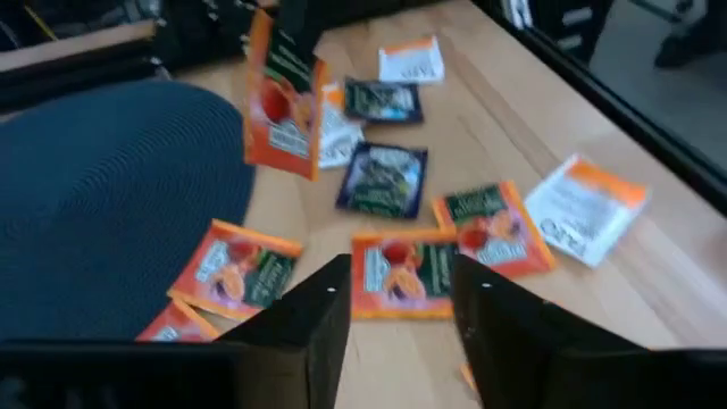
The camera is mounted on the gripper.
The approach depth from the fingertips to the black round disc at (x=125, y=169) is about 10 in.
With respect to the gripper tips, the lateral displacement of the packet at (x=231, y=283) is 4 in left.
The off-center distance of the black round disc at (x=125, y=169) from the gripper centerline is 9 in left.
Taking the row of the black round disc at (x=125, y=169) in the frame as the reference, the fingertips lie below it.
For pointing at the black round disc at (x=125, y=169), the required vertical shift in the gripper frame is down.
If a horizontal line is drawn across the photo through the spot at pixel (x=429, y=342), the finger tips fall above it.
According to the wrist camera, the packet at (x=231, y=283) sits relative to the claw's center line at 3 in down.
